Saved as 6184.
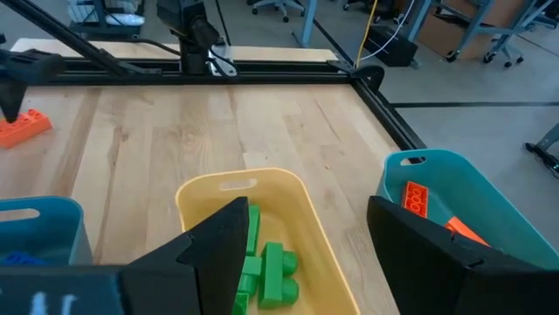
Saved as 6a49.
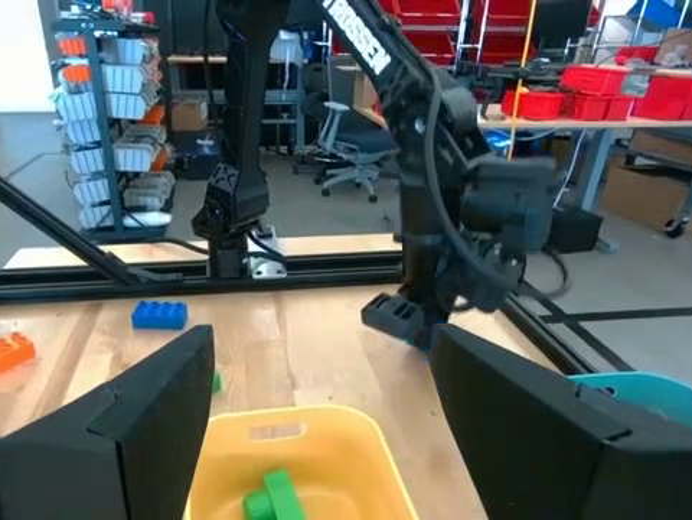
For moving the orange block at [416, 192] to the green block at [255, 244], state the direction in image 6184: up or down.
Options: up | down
down
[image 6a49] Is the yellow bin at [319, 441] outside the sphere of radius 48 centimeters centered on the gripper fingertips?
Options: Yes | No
No
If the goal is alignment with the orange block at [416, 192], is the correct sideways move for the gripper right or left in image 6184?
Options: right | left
right
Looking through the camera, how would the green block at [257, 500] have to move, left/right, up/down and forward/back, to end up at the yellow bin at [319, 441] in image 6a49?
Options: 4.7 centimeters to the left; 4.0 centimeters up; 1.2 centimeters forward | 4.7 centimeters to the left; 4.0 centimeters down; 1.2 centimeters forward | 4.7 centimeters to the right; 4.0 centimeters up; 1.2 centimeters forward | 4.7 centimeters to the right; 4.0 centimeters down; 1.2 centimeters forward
4.7 centimeters to the right; 4.0 centimeters up; 1.2 centimeters forward
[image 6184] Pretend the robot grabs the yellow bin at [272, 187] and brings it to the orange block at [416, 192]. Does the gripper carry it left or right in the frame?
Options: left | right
right
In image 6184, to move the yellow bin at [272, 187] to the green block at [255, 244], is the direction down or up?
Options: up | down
down
